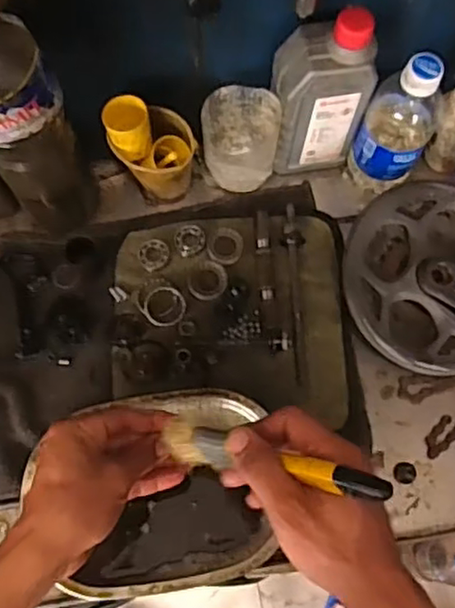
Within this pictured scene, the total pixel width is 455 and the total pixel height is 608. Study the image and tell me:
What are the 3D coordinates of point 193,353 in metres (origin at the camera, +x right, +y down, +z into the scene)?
(-0.031, 0.045, 0.588)

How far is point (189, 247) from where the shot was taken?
24.76 inches

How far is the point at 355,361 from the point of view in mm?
602

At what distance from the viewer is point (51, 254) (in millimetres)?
626

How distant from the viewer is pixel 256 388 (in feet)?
1.93

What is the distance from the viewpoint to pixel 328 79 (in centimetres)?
53.8

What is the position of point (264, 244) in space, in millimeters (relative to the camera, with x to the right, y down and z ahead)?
(36, -58, 631)

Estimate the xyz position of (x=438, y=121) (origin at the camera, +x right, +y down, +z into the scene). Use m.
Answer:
(0.193, -0.168, 0.596)

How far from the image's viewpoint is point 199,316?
0.61 metres

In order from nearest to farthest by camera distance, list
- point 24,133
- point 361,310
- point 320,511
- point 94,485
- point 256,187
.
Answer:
point 320,511, point 94,485, point 24,133, point 361,310, point 256,187

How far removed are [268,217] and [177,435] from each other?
0.26 metres

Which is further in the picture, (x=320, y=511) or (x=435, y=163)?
(x=435, y=163)

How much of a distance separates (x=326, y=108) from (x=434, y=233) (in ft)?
0.54

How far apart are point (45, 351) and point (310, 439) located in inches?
11.64

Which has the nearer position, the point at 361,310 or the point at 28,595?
the point at 28,595

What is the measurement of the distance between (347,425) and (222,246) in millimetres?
205

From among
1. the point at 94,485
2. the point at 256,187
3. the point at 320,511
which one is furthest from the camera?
the point at 256,187

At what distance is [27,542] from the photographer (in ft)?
1.30

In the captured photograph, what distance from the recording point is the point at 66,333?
607 mm

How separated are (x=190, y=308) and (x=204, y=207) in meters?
0.10

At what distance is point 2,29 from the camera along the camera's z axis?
1.416 feet

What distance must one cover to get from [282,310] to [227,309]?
0.175ft

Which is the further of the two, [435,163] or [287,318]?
[435,163]
